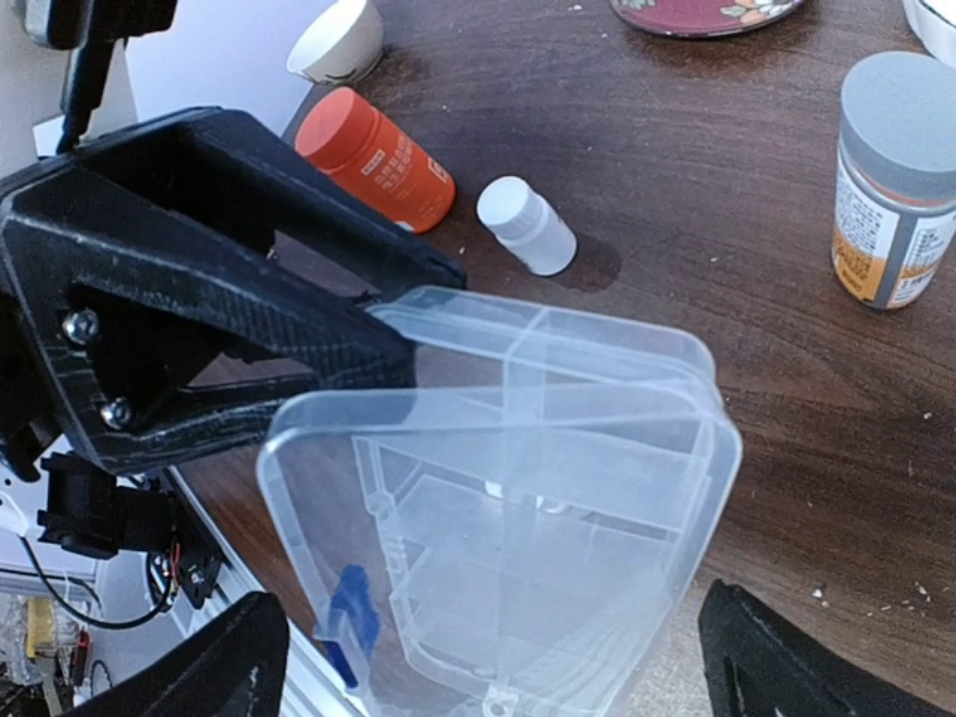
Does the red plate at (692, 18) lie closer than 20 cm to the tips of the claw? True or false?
False.
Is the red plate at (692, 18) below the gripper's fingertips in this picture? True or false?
False.
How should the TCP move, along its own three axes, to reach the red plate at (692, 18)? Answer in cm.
14.0 cm right; 18.8 cm up; 28.2 cm forward.
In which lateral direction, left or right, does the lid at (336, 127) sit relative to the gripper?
Left.
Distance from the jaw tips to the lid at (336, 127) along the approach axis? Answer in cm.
Around 22.7 cm.
